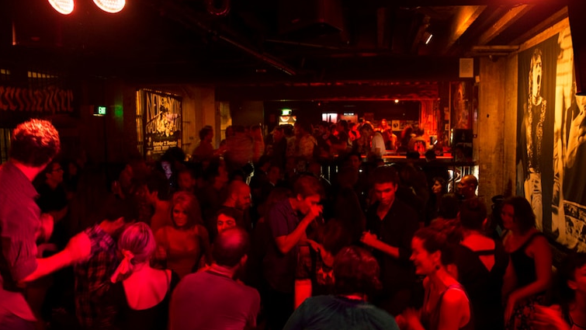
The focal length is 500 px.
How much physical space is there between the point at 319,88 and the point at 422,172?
10.2 m

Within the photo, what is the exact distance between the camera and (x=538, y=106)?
742cm

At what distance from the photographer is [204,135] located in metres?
9.25

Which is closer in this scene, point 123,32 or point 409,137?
point 123,32

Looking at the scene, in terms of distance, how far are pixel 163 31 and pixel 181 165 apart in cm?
234

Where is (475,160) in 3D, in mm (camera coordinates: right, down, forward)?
(3530, -90, 9705)

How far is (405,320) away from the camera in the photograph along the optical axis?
2574 millimetres

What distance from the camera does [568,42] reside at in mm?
6198

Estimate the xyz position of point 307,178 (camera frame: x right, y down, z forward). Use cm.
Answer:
(11, 10, 384)

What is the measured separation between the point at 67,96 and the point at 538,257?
9.85 m

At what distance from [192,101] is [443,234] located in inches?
601

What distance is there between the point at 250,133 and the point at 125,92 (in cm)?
358

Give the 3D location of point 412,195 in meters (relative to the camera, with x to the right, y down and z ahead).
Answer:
(1.30, 0.33, 5.45)

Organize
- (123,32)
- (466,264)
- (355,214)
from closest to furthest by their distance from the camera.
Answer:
(466,264)
(355,214)
(123,32)

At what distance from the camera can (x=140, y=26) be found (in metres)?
8.40

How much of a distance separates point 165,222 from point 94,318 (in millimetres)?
1168

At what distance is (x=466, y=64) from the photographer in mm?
9621

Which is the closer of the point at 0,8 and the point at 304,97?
the point at 0,8

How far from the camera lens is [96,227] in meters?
3.42

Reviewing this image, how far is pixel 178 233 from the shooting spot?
4063mm

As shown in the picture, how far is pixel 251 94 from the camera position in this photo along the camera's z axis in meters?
16.5

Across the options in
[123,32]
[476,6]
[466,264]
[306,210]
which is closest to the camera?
[466,264]

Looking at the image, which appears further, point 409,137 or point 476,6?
point 409,137
